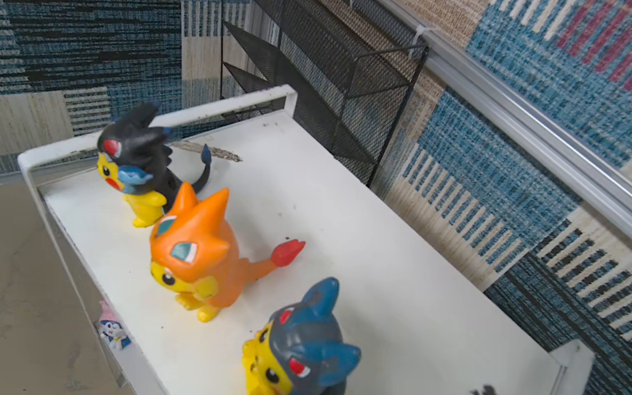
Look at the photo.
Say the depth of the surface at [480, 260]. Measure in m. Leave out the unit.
0.51

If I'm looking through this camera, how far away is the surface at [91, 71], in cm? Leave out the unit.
64

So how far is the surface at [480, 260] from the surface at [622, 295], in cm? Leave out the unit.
16

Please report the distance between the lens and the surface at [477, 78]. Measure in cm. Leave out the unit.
40

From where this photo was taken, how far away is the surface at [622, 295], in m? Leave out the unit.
0.38

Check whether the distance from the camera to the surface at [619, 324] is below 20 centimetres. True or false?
False.

